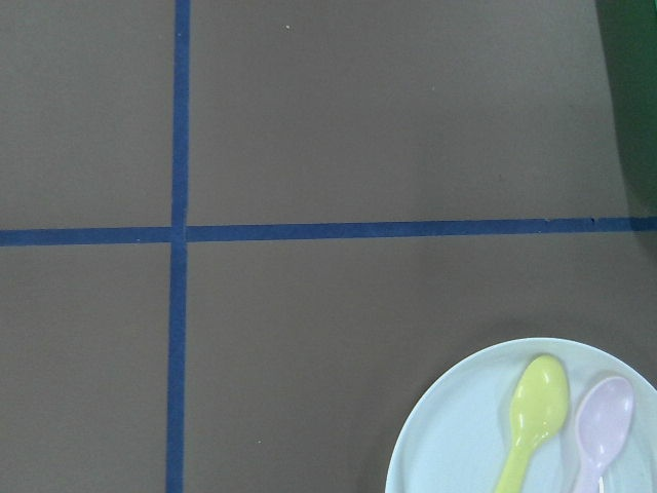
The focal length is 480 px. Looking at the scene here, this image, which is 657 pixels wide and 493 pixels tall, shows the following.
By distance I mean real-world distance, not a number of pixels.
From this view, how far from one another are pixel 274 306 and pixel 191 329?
2.03 inches

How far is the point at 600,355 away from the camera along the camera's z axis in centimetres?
28.6

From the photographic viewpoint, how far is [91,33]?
0.997 feet

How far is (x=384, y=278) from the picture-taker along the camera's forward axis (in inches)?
11.74

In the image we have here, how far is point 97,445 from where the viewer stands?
27.7 centimetres

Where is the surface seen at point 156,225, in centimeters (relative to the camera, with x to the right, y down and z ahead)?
(-10.6, -1.4, 29.3)

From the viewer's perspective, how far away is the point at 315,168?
0.30 metres

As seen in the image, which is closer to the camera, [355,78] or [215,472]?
[215,472]

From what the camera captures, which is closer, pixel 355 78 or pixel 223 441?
pixel 223 441

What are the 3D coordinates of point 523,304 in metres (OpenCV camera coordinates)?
(0.123, 0.035, 0.301)

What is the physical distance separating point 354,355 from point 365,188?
0.10 meters

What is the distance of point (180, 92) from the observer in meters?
0.30

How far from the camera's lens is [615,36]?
12.80 inches

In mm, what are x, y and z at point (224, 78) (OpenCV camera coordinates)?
(-67, -109, 306)

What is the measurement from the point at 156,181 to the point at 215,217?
43 millimetres

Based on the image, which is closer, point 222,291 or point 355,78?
point 222,291

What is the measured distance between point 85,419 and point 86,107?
0.19 metres

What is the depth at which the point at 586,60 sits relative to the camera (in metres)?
0.32

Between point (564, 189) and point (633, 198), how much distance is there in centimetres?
4.8

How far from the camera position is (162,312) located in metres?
0.29

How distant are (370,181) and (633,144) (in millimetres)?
180
